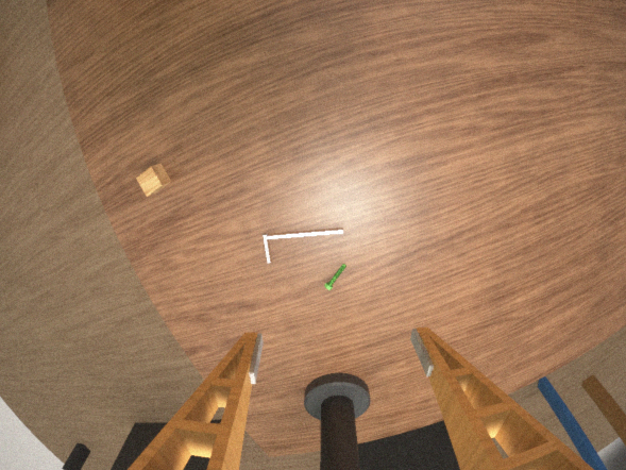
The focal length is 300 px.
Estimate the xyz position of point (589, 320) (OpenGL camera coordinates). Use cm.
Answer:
(45.5, -13.7, -33.9)

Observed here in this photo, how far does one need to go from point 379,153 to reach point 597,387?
8.407 ft

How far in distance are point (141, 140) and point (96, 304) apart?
1471 millimetres

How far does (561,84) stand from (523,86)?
0.208 feet

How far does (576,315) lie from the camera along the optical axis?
0.34 meters

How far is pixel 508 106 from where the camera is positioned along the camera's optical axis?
0.829ft

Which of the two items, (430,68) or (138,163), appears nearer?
(430,68)

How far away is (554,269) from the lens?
1.020 feet

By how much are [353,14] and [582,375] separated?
2.59m

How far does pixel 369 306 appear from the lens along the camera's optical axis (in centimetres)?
33.1

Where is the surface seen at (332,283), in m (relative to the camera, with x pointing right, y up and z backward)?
(0.020, -0.051, -0.315)

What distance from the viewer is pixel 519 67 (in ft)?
0.78

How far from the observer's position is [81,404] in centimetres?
164.3

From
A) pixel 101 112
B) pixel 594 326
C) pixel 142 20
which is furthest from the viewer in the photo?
pixel 594 326

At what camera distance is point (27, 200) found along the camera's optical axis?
1.11 meters

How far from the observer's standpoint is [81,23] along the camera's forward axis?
0.23m

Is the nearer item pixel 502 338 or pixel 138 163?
pixel 138 163

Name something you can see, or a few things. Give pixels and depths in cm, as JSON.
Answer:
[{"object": "cube", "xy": [153, 180], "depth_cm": 26.6}, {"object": "hex key", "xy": [293, 235], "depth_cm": 30.0}, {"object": "bolt", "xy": [335, 278], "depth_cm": 31.3}]
